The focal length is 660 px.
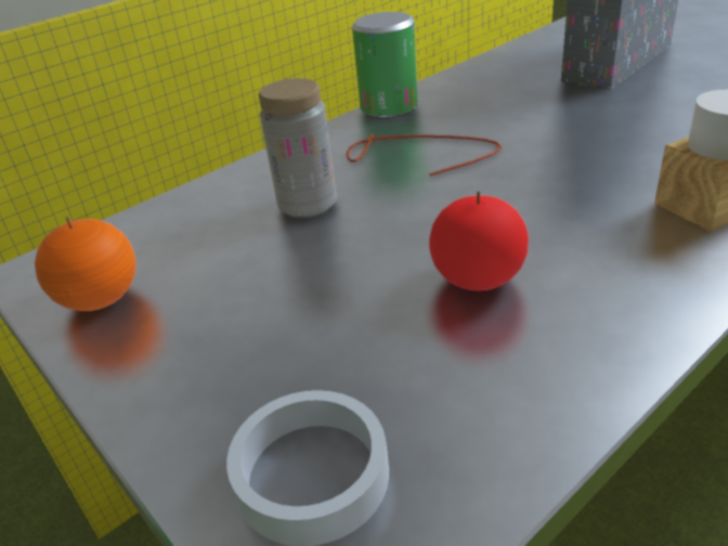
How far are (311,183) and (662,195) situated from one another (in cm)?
31.3

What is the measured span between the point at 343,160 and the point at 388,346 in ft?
1.026

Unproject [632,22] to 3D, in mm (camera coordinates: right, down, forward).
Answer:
(321, -301, 798)

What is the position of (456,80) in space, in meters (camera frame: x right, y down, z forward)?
(0.126, -0.262, 0.898)

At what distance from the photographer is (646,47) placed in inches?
33.77

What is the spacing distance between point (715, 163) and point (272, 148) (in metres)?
0.370

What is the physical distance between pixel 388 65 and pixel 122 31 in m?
0.424

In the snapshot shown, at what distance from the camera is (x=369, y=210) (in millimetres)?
638

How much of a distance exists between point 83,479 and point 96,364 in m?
0.836

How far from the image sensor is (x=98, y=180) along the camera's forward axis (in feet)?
3.279

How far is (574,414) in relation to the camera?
1.351ft

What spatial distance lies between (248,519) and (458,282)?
231 millimetres

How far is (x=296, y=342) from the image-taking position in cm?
49.0

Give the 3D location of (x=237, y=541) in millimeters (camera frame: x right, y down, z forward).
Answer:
(-70, 148, 361)

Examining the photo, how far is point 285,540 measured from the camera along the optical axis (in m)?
0.354

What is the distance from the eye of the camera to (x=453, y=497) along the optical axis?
0.371 m

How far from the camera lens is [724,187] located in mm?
533

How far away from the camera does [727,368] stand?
1495mm
